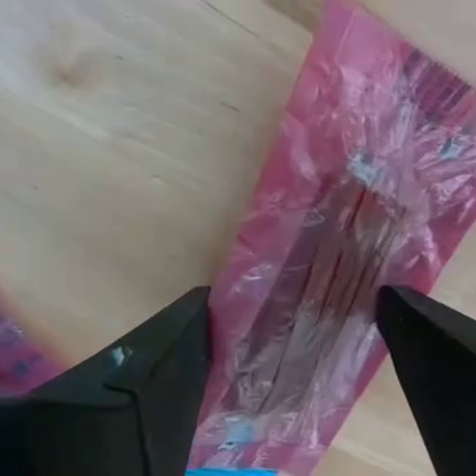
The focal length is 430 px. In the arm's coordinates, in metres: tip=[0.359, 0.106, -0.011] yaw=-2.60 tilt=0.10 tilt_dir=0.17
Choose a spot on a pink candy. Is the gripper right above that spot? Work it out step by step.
Pink candy: pixel (357, 251)
Where the gripper would land: (309, 309)
Offset right in the image ≈ 0.010 m
Offset up in the image ≈ 0.019 m
Image right, in the arm's axes = (cos(yaw), sin(yaw)) = (cos(-2.60), sin(-2.60)) = (-0.857, -0.516)
Image up, in the arm's axes = (-sin(yaw), cos(yaw)) = (0.516, -0.857)
Move = offset right * image right + offset up * image up = 0.010 * (-0.857, -0.516) + 0.019 * (0.516, -0.857) = (0.001, -0.021) m
Goal = tip + move = (0.359, 0.106) + (0.001, -0.021) = (0.360, 0.085) m
Length of the move = sqrt(0.001^2 + (-0.021)^2) = 0.021 m
Lined up (within 0.02 m)? 0.021 >= 0.02, so no
